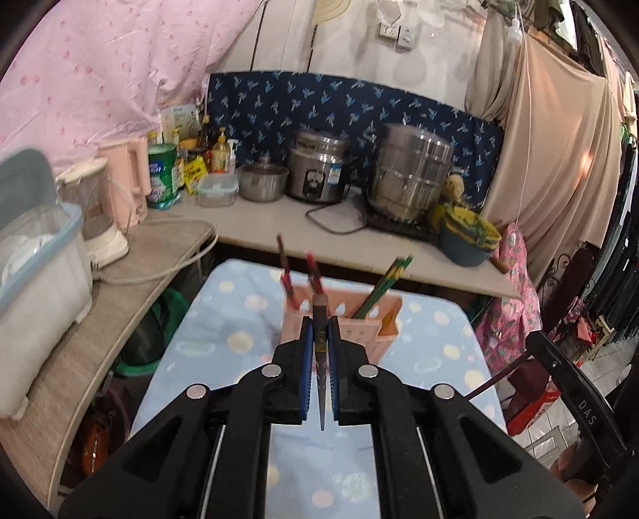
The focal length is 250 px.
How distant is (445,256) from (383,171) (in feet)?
1.202

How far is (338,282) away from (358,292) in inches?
9.09

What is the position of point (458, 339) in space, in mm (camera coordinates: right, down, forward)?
(341, 200, 512)

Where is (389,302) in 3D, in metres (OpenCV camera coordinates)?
(0.116, 0.072, 0.393)

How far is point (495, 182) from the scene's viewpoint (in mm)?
887

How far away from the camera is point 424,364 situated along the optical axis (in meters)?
0.444

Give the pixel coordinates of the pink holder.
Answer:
[372, 319]

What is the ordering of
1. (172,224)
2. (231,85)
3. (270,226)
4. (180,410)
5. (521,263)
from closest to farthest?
(180,410)
(172,224)
(270,226)
(521,263)
(231,85)

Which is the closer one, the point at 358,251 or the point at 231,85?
the point at 358,251

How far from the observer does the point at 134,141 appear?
42.8 centimetres

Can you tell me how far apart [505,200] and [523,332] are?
61.6cm

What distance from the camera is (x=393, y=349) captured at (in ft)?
1.530

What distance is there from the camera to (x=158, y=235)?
536mm

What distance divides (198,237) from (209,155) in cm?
52.1

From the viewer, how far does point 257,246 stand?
645 mm

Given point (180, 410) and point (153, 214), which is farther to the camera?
point (153, 214)

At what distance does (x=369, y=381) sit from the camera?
0.068 meters

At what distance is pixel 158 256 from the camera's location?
47.3 centimetres
